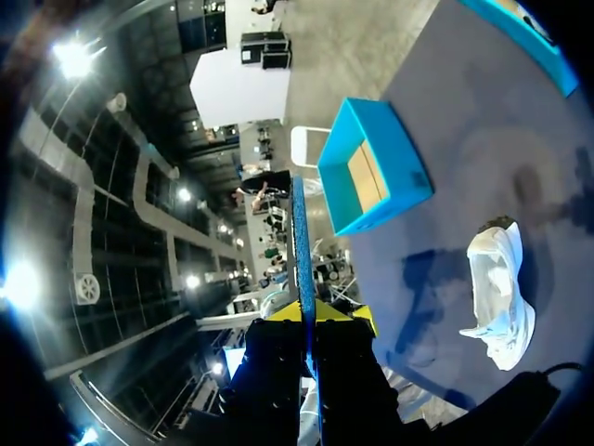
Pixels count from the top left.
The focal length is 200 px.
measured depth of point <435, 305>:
0.42 metres.
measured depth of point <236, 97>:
4.42 metres.
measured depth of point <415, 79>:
0.32 metres.
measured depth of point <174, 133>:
5.14 metres.
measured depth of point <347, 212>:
0.73 metres.
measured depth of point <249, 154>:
6.48 metres.
